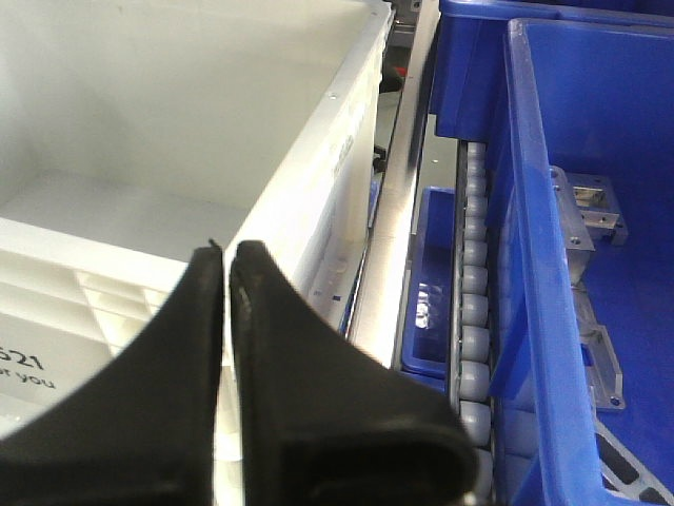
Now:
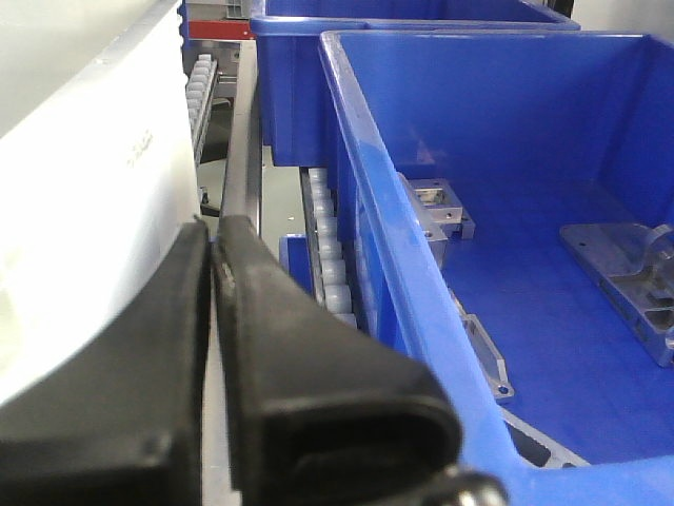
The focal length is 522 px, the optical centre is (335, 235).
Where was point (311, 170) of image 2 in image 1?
[470, 144]
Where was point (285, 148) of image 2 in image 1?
[450, 119]
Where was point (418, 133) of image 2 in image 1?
[590, 126]
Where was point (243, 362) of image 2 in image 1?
on the gripper
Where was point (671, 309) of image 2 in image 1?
out of view
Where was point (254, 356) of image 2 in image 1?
on the gripper
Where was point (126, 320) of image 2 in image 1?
on the gripper
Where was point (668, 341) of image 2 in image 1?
out of view
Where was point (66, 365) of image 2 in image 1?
on the gripper
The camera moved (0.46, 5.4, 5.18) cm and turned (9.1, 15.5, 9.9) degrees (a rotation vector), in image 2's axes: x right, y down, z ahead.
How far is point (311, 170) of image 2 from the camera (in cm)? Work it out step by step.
In image 1: (470, 144)
Lens distortion: small
Without the rotation = (470, 144) rotated by (-9.1, -15.5, -9.9) degrees = (316, 220)
Parallax in y = 220 - 170 = 50 px
Pixels from centre = 220 - 235 = -15 px
Depth = (focal length * move down - pixels from centre * move ahead) / parallax = (522 * 5.4 - (-15) * 5.18) / 50 = (2818.8 - (-77.7)) / 50 = 2896.5 / 50 = 57.9 cm
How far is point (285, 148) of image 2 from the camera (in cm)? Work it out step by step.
In image 1: (450, 119)
Lens distortion: small
Without the rotation = (450, 119) rotated by (-9.1, -15.5, -9.9) degrees = (293, 200)
Parallax in y = 200 - 148 = 52 px
Pixels from centre = 200 - 235 = -35 px
Depth = (focal length * move down - pixels from centre * move ahead) / parallax = (522 * 5.4 - (-35) * 5.18) / 52 = (2818.8 - (-181.3)) / 52 = 3000.1 / 52 = 57.7 cm
